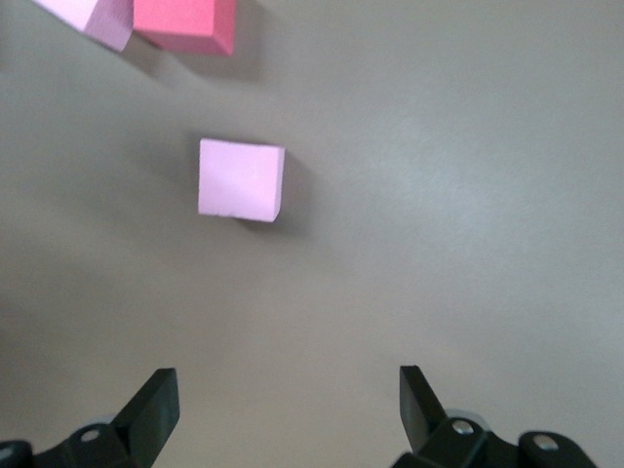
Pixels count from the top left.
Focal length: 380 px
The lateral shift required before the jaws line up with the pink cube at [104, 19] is 0.151 m to the left.
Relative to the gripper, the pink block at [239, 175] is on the left.
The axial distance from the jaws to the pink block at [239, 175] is 0.144 m.
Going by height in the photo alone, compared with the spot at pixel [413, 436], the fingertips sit higher.
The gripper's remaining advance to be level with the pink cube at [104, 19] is 0.155 m.
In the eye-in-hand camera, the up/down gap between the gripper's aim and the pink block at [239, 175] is 0.091 m up.
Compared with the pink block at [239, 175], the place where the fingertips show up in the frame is lower.
